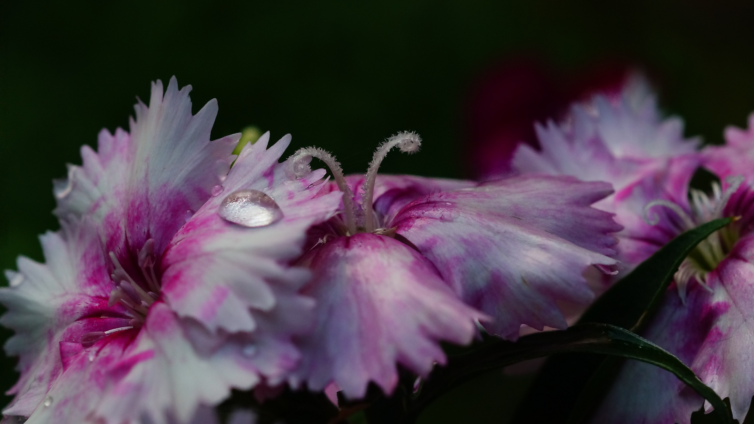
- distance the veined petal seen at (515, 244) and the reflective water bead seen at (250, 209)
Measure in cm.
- approximately 1.8 centimetres
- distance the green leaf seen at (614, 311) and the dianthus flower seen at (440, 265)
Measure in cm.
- approximately 1.7 centimetres
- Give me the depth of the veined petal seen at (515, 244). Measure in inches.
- approximately 2.8 inches
